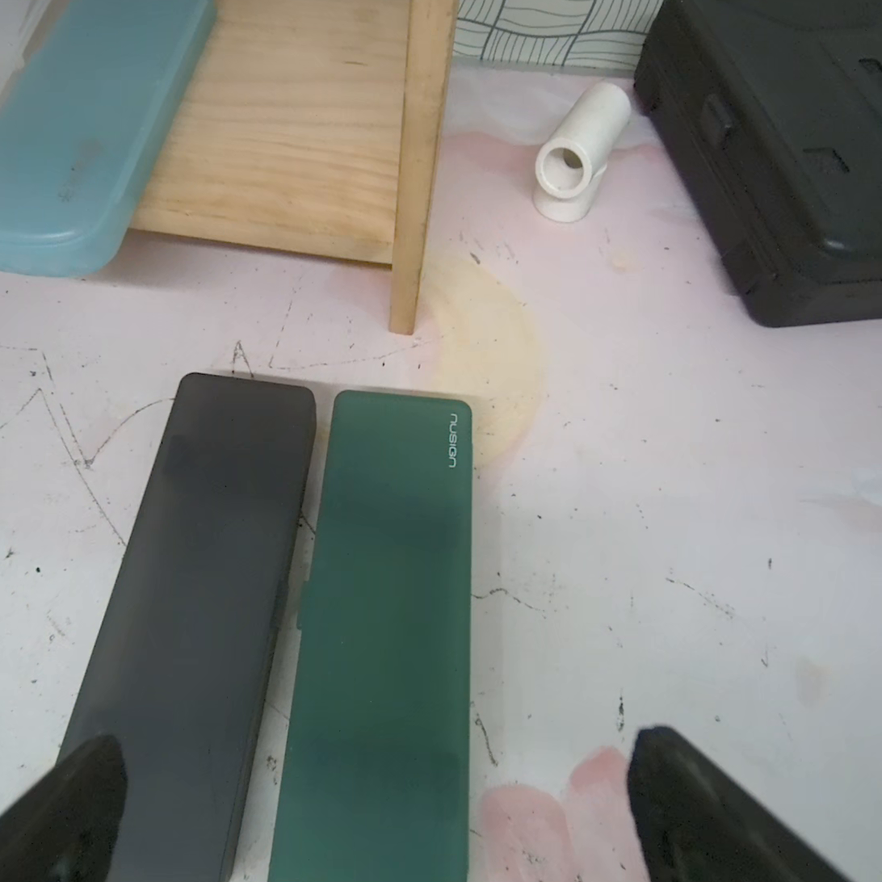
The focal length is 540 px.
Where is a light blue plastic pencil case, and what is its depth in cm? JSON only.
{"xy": [43, 200], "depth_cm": 23.7}
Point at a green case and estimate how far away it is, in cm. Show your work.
Location: (371, 806)
Edges: (299, 654), (469, 674)
Size in pixels = sqrt((469 - 299)^2 + (674 - 654)^2) = 171 px
Actual size ≈ 6.7 cm
Distance = focal length * actual size / size in pixels = 540 * 6.7 / 171 = 21.2 cm
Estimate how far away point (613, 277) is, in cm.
33.9
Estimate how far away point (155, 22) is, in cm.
29.7
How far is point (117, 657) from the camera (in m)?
0.214
